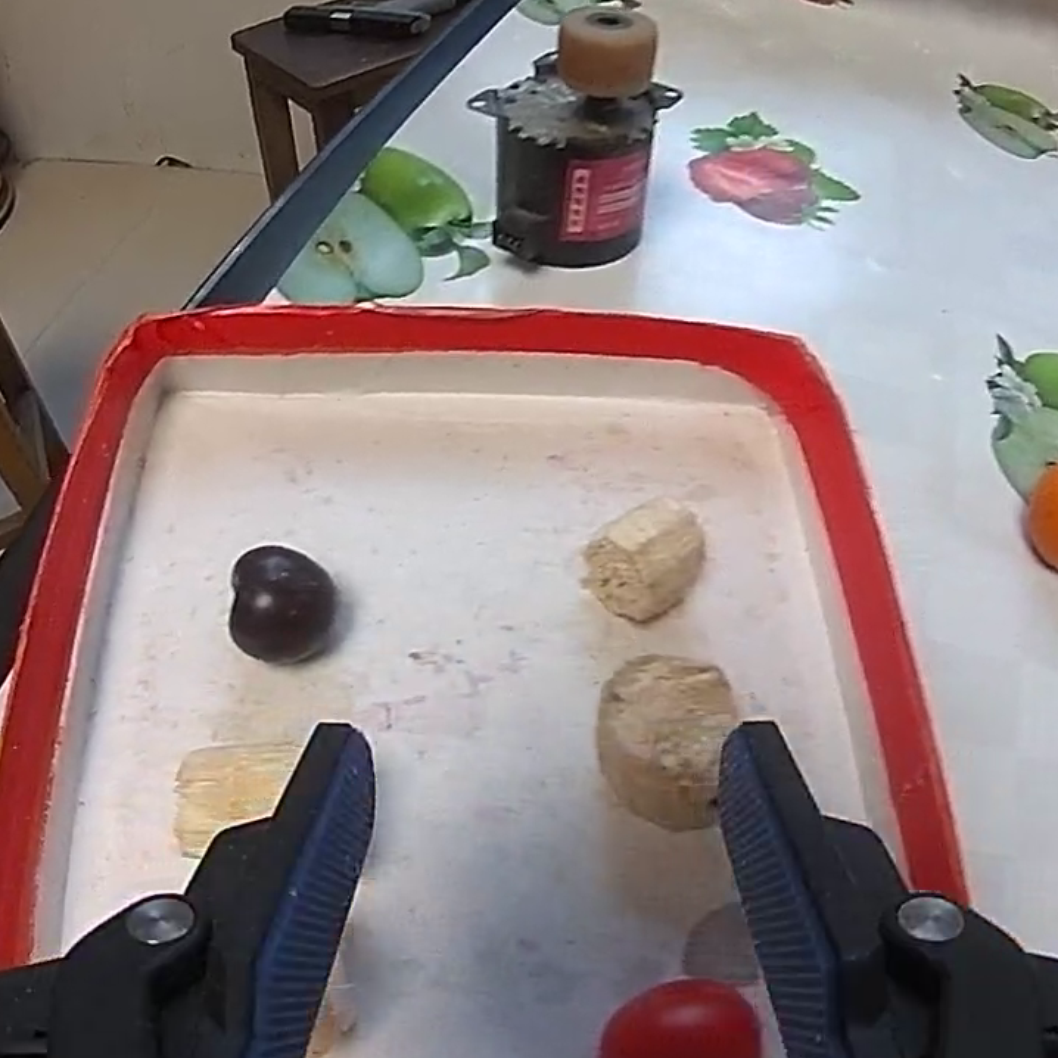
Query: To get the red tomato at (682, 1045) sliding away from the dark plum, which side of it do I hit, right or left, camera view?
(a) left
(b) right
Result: (a)
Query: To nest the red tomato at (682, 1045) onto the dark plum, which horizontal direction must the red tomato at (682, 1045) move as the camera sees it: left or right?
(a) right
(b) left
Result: (b)
